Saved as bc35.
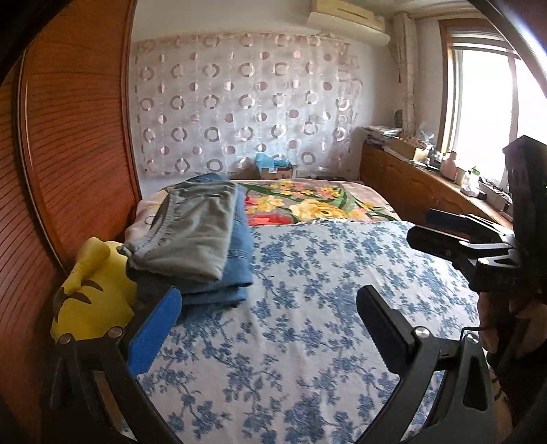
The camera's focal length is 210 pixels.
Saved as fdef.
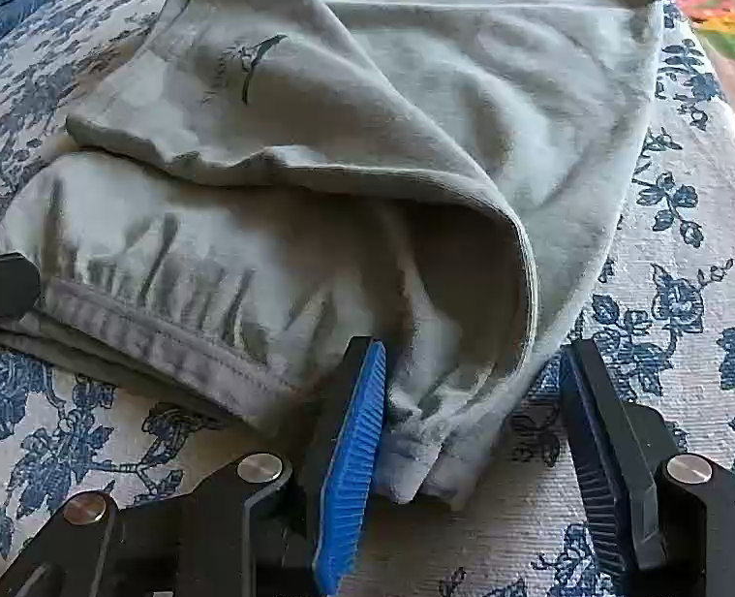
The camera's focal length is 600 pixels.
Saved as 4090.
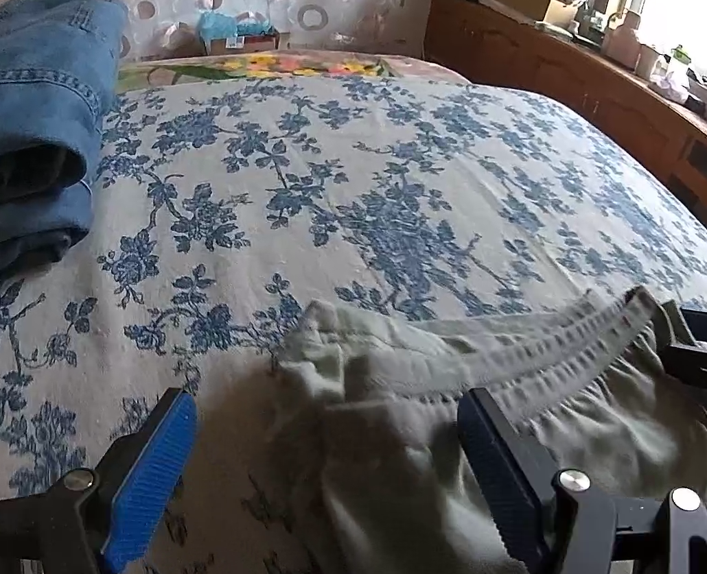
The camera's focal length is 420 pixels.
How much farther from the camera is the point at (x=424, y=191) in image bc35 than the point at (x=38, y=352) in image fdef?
44.8 in.
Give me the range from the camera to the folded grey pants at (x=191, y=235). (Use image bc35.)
10.9 in.
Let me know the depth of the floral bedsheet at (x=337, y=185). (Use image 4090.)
9.5 in.
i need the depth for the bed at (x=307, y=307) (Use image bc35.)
11.7 in.
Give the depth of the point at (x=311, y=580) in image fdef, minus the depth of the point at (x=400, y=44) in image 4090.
-74.6 in.
